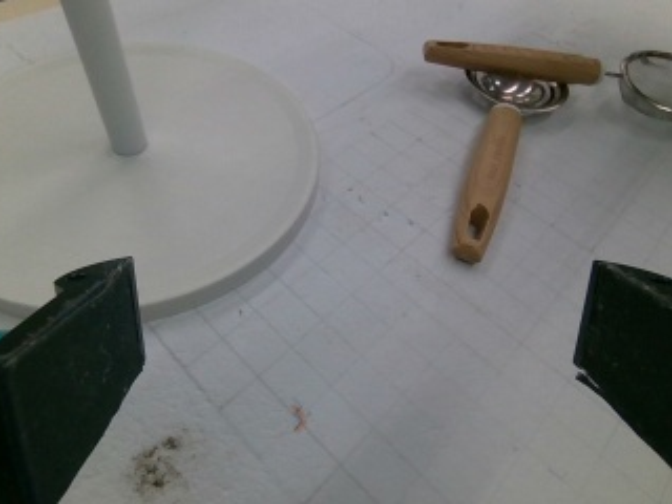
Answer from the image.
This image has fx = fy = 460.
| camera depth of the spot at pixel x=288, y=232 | 22 centimetres |
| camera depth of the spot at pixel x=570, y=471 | 18 centimetres |
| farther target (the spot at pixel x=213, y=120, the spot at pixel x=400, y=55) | the spot at pixel x=400, y=55 |
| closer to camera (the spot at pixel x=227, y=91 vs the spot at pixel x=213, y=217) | the spot at pixel x=213, y=217 |
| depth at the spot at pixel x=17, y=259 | 19 centimetres |
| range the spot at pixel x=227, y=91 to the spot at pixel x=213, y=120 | 3 centimetres |
